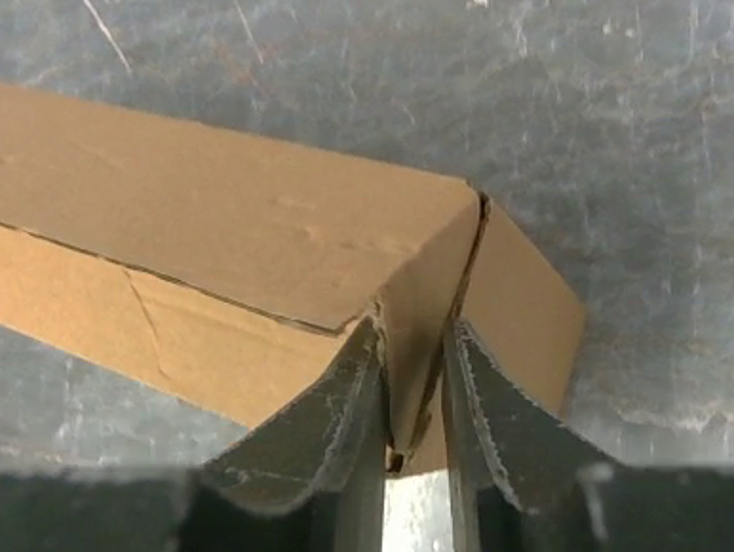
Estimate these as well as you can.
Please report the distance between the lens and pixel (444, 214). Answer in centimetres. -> 15.3
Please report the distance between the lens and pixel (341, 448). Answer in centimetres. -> 8.6
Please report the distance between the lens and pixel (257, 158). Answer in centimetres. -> 17.8
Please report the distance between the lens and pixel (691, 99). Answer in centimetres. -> 30.6
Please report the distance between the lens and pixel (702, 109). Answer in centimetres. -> 30.4
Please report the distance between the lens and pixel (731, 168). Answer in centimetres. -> 29.7
